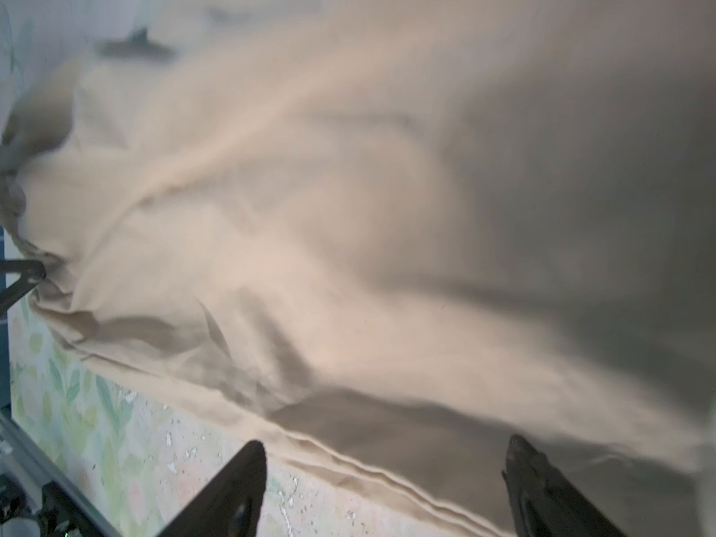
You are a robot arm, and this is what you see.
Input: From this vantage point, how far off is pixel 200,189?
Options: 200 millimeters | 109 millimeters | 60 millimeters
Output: 200 millimeters
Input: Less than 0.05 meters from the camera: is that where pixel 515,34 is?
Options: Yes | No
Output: No
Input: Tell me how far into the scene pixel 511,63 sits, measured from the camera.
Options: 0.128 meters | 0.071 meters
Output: 0.128 meters
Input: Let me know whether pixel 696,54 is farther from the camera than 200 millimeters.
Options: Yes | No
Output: No
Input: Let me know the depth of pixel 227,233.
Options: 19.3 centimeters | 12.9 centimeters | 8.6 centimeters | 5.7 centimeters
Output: 19.3 centimeters
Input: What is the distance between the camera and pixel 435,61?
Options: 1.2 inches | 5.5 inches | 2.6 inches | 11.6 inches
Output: 5.5 inches
